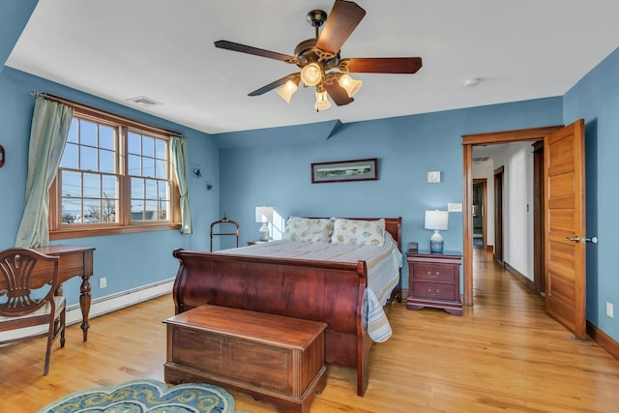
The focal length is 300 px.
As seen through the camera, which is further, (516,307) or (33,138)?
(516,307)

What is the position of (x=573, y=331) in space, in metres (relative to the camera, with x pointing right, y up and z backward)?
(2.53, -1.20, -2.89)

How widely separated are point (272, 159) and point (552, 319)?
428 centimetres

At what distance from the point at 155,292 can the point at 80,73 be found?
2.77 meters

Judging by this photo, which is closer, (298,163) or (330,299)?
(330,299)

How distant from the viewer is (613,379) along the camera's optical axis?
214cm

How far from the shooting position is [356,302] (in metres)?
2.06

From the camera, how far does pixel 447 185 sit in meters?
4.00

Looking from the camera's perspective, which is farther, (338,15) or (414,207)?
(414,207)

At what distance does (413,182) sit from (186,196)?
3344 millimetres

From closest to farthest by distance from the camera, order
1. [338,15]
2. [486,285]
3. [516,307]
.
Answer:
1. [338,15]
2. [516,307]
3. [486,285]

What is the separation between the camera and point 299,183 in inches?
193

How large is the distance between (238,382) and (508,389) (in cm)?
180

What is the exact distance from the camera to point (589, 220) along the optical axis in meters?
2.90

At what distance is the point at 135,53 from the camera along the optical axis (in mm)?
2488

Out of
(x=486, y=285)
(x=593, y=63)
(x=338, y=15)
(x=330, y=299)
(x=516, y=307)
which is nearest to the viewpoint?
(x=338, y=15)

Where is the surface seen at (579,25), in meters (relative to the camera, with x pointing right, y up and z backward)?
(1.91, 1.28, -2.13)

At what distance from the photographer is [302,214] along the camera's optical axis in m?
4.86

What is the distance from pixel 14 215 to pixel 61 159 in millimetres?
694

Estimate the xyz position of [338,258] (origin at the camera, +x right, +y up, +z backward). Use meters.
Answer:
(0.27, -0.48, -2.79)

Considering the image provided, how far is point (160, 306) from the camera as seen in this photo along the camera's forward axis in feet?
12.6

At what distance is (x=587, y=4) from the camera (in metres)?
1.90

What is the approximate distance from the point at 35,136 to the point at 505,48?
4290 mm
